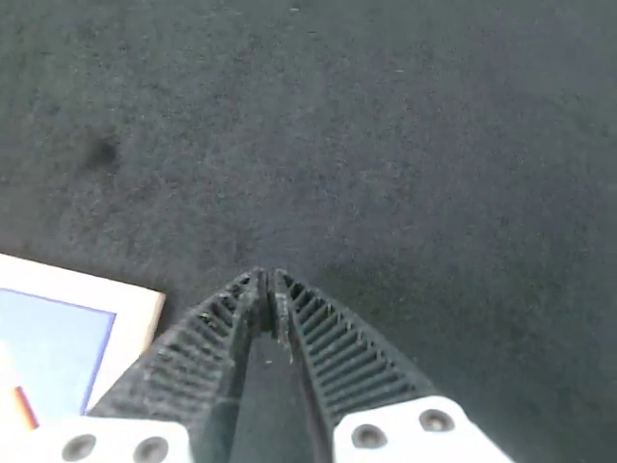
how far away is point (414, 26) from the camera in this shot
Use centimeters. 18.9 cm.
What distance is point (90, 55) from the camera at? Use centimeters. 17.3 cm.
Check which of point (27, 335) and point (214, 132) is farther from the camera. Point (214, 132).
If I'm looking through this camera, how far away is point (55, 246)? Use centimeters. 15.5 cm.
What's the range from the camera to point (143, 279)? Use centimeters. 15.5 cm.
Depth reading at point (87, 62)? Use centimeters. 17.2 cm.
What's the length of the vector from point (414, 26) to point (55, 246)? Use centimeters. 16.8 cm.
Any idea how far point (90, 55) is from point (87, 62)? Use centimeters. 0.3 cm.
